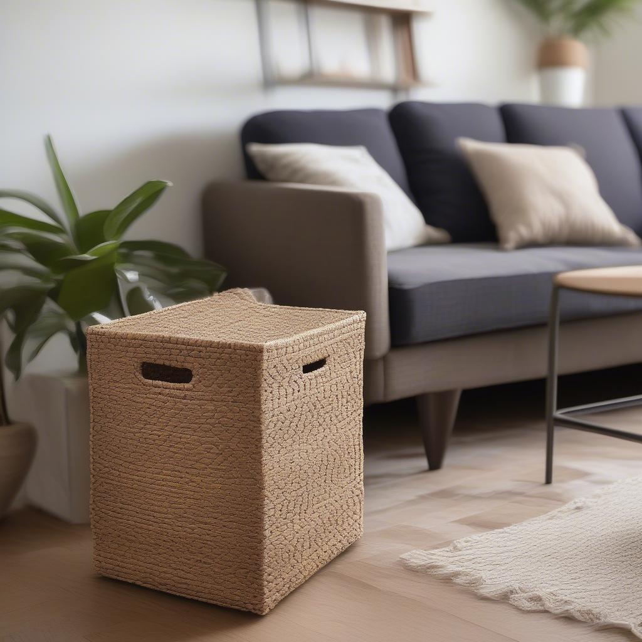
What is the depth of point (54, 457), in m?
2.041
